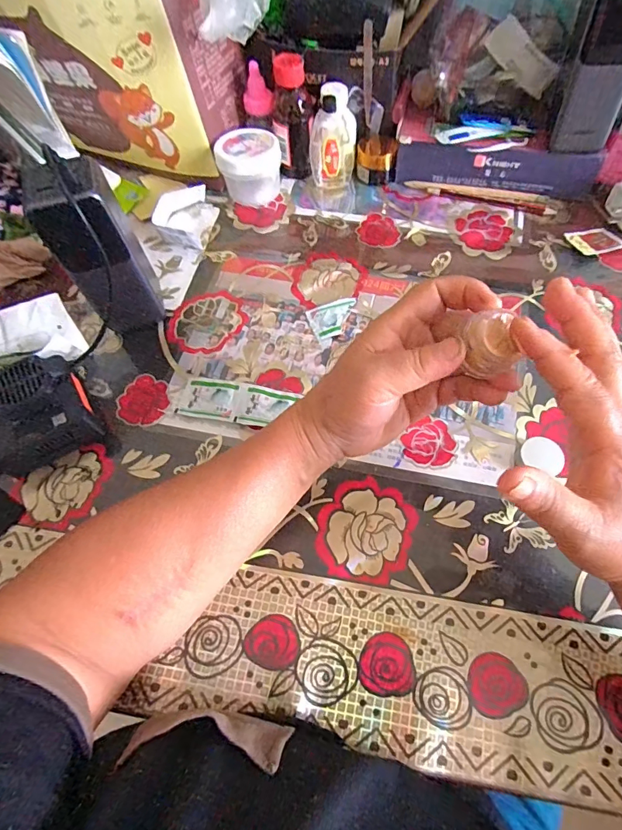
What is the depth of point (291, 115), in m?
0.44
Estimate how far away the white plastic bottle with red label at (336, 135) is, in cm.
46.7
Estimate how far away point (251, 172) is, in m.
0.45
